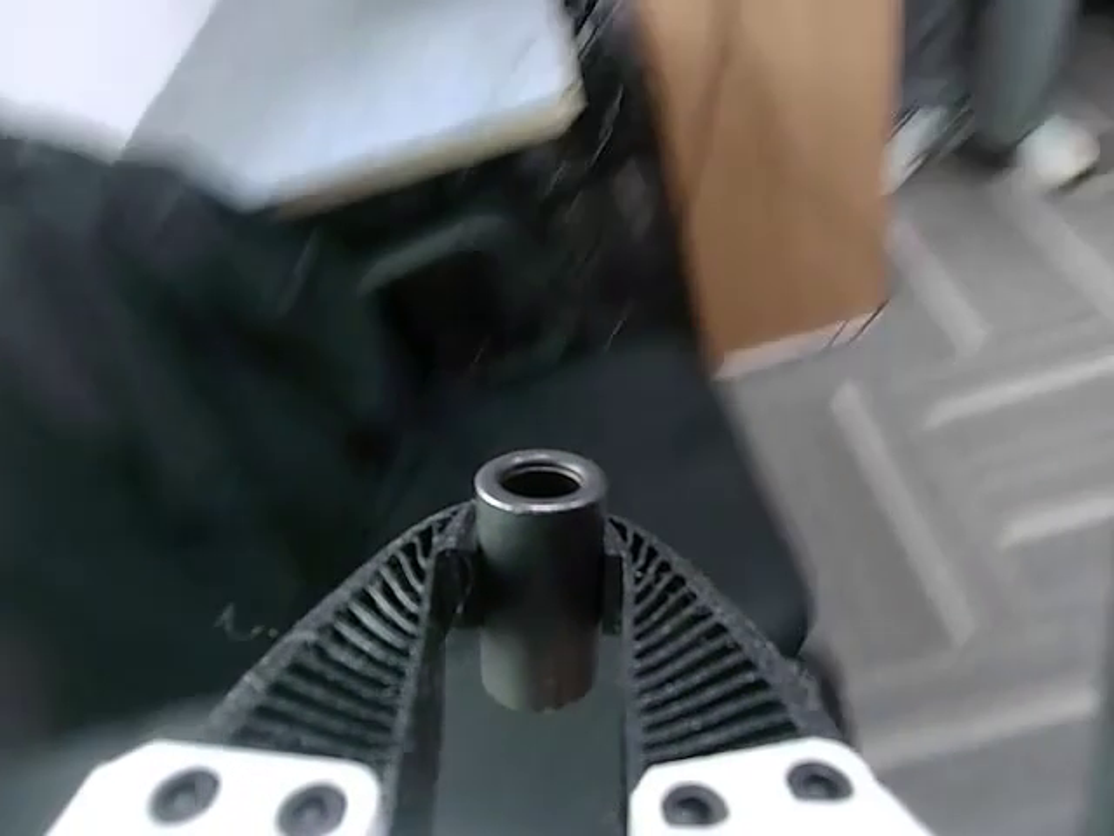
Could a parallel gripper set to 4 cm close around the dark sleeve? (yes/no)
Answer: yes
How long is it, the dark sleeve in centimetres? Number only.
Answer: 4.3
depth of the dark sleeve
Use centimetres. Number only.
Answer: 12.3
